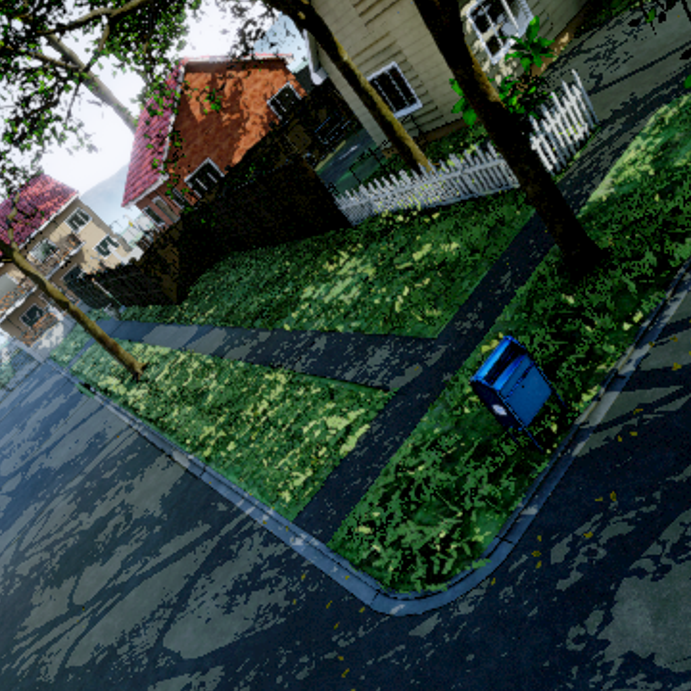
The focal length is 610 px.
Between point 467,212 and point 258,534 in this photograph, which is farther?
point 467,212

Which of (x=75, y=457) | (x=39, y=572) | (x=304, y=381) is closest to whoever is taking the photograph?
(x=304, y=381)

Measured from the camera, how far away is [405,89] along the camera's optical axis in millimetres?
22392

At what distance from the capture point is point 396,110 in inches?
809

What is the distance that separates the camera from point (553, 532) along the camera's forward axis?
6075mm

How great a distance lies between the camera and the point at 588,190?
11097 mm

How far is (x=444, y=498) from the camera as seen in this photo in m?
7.69

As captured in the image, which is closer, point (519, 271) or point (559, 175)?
point (519, 271)

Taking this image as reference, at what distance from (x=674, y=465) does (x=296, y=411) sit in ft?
26.5

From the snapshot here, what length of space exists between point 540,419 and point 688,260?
2.95 m

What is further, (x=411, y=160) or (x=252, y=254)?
(x=252, y=254)

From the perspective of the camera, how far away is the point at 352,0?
18506 millimetres

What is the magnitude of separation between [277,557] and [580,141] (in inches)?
400

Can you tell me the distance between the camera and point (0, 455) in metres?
33.0

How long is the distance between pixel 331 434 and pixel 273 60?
112 feet

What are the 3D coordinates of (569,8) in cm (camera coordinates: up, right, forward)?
(933, 645, 1832)

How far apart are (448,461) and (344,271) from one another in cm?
928

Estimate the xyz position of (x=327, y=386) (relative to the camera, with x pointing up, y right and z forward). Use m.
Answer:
(-0.89, -0.29, 12.45)

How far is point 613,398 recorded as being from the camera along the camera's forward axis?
6.98m

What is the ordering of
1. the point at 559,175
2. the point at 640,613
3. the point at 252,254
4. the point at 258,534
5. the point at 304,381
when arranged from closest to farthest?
the point at 640,613, the point at 258,534, the point at 559,175, the point at 304,381, the point at 252,254

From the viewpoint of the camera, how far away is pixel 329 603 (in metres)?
7.70

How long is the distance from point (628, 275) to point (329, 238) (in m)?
12.6

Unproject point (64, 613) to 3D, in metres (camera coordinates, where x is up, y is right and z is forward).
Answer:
(-5.76, -5.90, 13.31)
